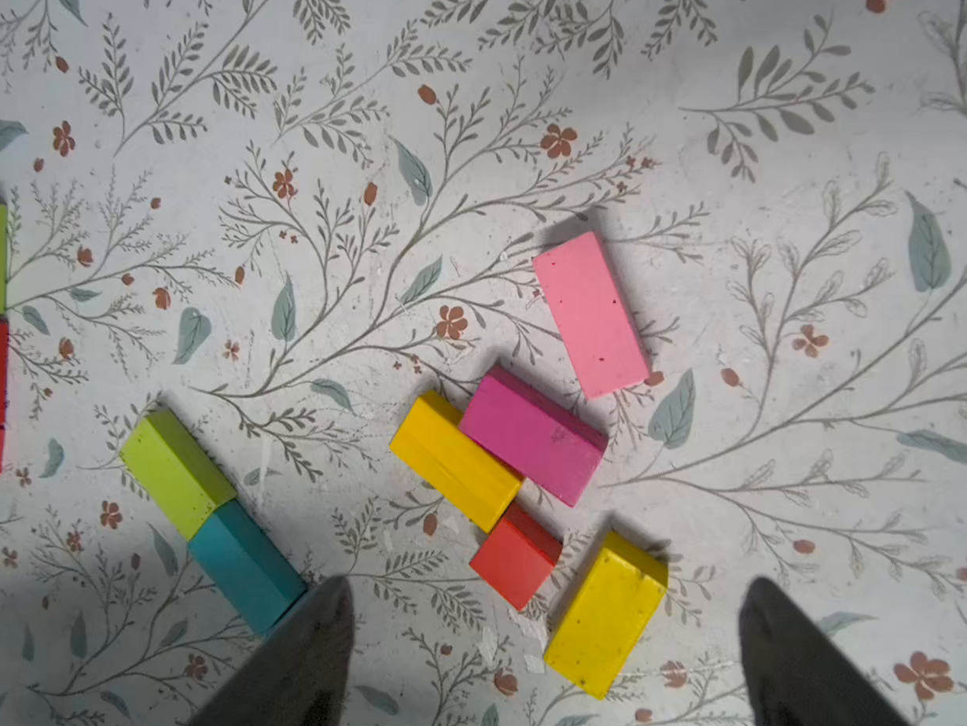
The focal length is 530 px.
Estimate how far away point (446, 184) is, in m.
0.241
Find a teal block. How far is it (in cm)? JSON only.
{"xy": [248, 567], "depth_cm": 26.9}
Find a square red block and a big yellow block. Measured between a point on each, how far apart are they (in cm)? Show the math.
Square red block: at (515, 561), depth ≈ 23.4 cm
Big yellow block: at (619, 594), depth ≈ 22.4 cm
Offset in the image plane ≈ 4.6 cm
Depth offset = 23.4 - 22.4 = 1.0 cm
Distance = sqrt(offset in the image plane^2 + depth offset^2) = sqrt(4.6^2 + 1.0^2) = 4.7 cm
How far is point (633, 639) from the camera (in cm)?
22.5
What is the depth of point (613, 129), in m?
0.221
